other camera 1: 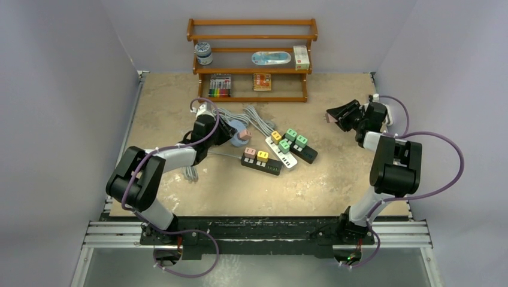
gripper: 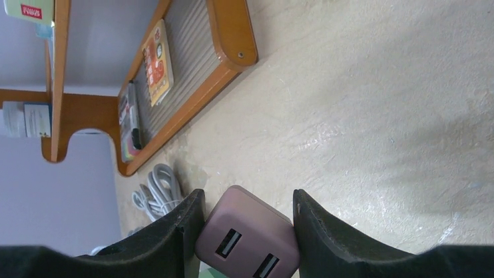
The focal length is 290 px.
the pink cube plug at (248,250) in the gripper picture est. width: 4.1 centimetres
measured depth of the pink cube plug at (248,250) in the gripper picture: 11.6 centimetres
